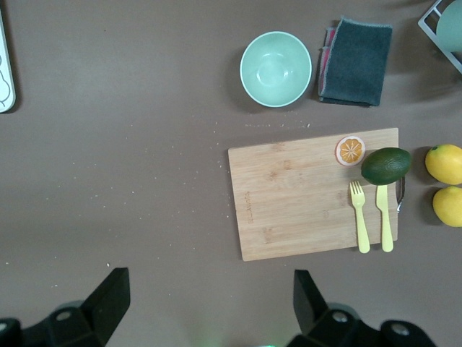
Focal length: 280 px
Which direction and how far sideways to align the fingertips with the cutting board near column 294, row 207?
=> Right: 13.7cm.
Find the distance between the cutting board and the camera.
=> 55.9cm.
